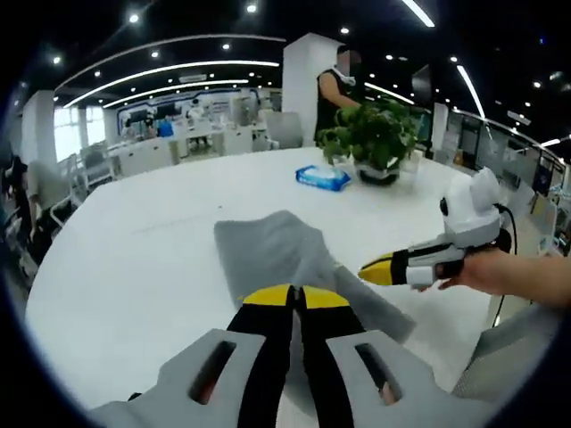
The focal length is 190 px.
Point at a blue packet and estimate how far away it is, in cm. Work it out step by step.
Pixel: (327, 177)
Opposite edges: (297, 171), (349, 182)
Size in pixels = sqrt((349 - 297)**2 + (182 - 171)**2) = 53 px
True size ~ 17.8 cm
Depth = focal length * true size / size in pixels = 190 * 17.8 / 53 = 63.8 cm
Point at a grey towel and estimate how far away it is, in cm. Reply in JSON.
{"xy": [274, 250], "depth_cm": 30.9}
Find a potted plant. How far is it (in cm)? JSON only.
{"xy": [376, 133], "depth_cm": 54.5}
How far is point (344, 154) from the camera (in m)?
0.672
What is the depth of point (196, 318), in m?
0.197
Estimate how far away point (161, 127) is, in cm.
214.6
